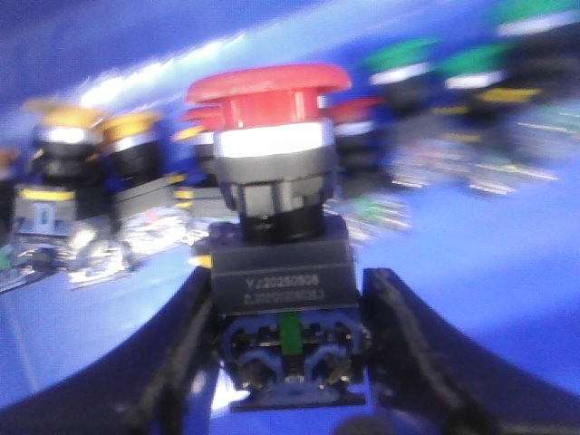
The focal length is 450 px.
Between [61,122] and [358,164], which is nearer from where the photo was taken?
[61,122]

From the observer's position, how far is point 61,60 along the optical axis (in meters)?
0.260

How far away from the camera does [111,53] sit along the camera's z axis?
0.258 meters

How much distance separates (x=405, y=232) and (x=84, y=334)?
0.197 metres

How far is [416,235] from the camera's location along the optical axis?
253 mm

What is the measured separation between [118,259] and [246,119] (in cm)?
17.1

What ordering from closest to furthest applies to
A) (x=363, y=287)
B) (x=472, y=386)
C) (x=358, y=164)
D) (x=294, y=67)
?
(x=472, y=386)
(x=294, y=67)
(x=363, y=287)
(x=358, y=164)

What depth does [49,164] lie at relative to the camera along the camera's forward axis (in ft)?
0.655

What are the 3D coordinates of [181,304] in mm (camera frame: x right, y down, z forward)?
(-23, 23, 96)

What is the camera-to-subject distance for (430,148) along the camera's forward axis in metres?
0.223

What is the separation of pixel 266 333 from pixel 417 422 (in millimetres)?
39

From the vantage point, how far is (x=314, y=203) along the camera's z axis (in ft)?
0.339

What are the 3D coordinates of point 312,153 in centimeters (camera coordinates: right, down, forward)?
(0.5, -1.0, 9.9)

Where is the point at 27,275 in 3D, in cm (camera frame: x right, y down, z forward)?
(-14.1, 4.1, 24.2)

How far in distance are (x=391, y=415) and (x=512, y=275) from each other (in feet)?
0.612

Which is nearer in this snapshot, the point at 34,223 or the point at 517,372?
the point at 517,372

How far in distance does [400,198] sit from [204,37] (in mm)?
142

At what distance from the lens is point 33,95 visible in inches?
10.32

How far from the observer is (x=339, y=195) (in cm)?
23.0

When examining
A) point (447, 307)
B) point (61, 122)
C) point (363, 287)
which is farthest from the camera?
point (447, 307)

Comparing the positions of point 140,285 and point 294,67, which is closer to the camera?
point 294,67

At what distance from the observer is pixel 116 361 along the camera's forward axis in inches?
2.95

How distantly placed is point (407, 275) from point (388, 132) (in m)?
0.083
